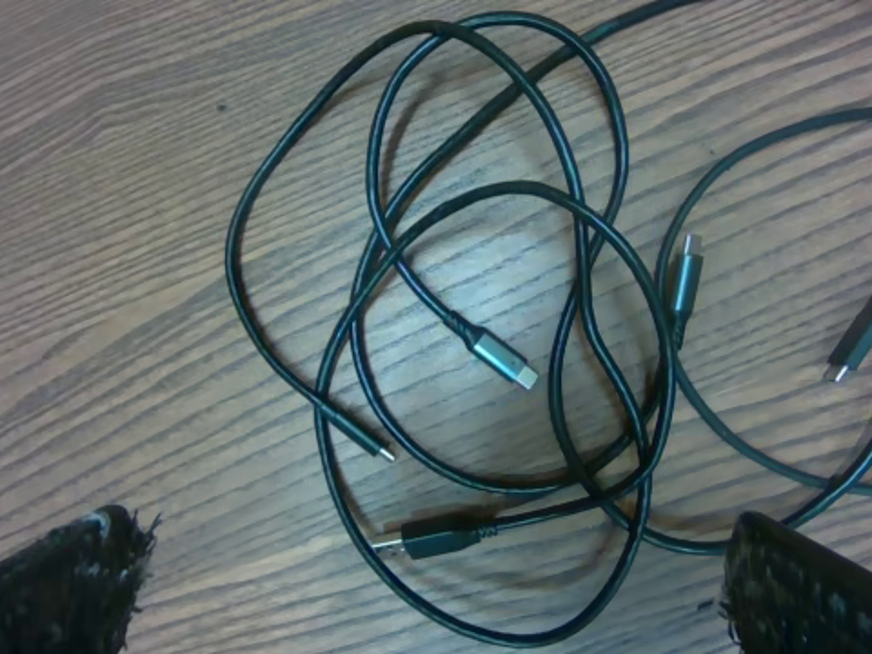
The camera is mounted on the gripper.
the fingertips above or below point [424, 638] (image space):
above
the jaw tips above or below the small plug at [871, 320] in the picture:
below
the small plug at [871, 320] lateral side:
right
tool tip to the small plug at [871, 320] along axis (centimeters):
12.7
